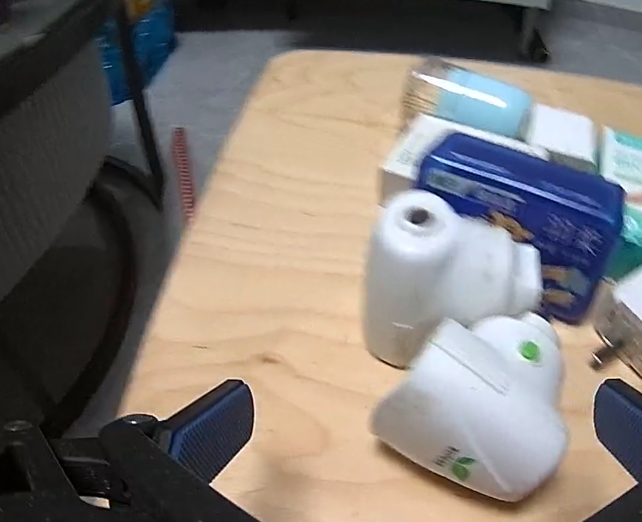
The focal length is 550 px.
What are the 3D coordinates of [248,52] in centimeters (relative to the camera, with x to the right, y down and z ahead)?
(-18.9, -49.5, 126.2)

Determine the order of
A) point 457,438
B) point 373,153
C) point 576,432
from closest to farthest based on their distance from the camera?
point 457,438 < point 576,432 < point 373,153

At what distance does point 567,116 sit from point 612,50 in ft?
4.301

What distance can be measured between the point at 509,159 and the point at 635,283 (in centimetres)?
7.6

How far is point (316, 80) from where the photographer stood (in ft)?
1.270

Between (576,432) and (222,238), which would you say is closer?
(576,432)

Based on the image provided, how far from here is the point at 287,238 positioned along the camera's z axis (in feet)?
0.902

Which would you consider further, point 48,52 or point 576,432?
point 48,52

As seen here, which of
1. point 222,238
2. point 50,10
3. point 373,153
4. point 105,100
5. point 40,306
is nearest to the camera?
point 222,238

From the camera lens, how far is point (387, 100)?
1.192ft

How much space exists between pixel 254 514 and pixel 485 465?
0.271 feet

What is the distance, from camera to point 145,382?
21.9 cm

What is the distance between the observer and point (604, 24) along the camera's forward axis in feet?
4.732

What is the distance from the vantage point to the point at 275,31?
134.0cm

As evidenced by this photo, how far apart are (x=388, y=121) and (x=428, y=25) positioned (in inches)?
46.01

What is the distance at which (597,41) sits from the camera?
1.353 m

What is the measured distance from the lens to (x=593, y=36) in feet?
4.497

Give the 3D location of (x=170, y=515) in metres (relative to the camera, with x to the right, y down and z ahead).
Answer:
(-0.023, 0.036, 0.072)

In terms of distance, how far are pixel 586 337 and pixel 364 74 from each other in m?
0.256

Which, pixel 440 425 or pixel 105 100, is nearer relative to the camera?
pixel 440 425

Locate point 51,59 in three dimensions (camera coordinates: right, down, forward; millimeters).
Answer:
(-208, -147, 359)

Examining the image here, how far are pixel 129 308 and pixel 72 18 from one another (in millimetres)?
432

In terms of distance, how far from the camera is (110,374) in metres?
0.674
